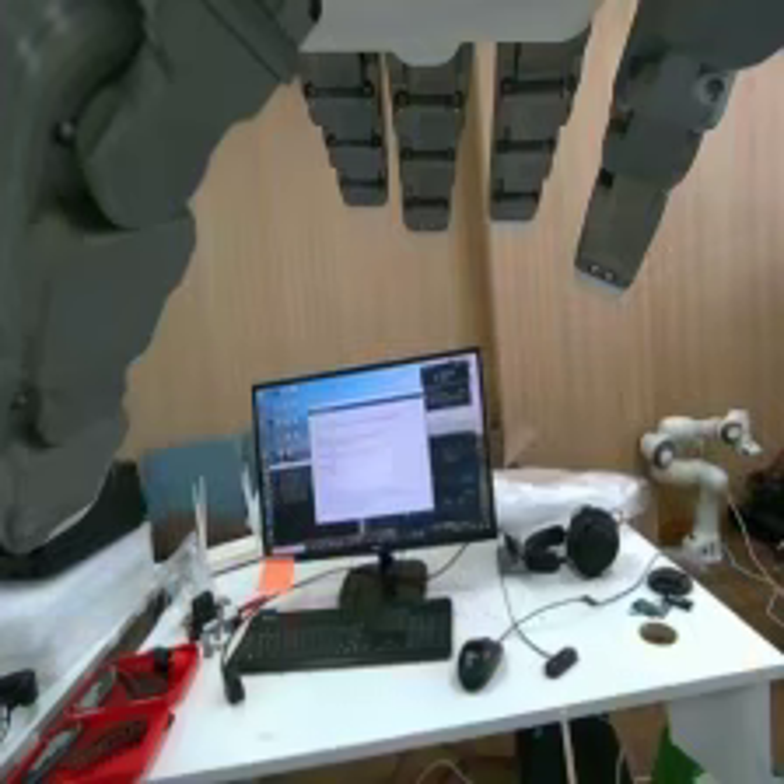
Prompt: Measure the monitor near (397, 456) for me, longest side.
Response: 52.7 centimetres

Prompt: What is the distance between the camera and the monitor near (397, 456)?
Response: 109.1 centimetres

